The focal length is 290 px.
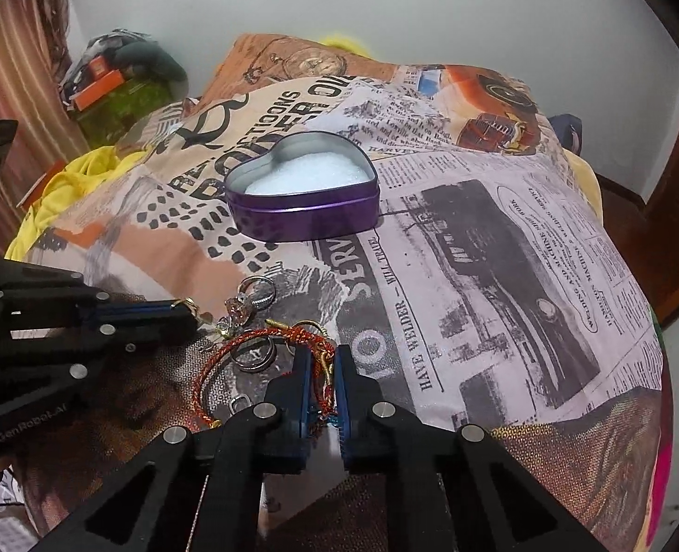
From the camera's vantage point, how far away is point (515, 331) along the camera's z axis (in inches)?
4.74

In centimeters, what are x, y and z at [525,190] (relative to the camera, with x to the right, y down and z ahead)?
(15.7, -7.2, 19.7)

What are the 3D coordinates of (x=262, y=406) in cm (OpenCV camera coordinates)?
(-2.2, 3.8, 7.6)

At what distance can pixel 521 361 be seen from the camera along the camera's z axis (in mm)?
109

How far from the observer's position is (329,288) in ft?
0.485

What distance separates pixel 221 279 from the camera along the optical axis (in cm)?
15.8

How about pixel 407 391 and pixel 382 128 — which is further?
pixel 382 128

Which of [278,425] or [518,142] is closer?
[278,425]

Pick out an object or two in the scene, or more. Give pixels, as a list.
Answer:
- braided bracelet (212,367)
- red cord bracelet (322,348)

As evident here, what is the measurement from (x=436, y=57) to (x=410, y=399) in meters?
1.439

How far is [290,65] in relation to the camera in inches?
18.27

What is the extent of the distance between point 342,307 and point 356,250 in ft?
0.132

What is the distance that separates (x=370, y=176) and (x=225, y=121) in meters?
0.218

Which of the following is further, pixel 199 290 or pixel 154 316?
pixel 199 290

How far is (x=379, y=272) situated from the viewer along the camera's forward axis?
5.97 inches

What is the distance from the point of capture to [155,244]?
15.4 cm

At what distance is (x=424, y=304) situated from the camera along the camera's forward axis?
0.136 metres

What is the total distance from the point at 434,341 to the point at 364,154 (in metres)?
0.129
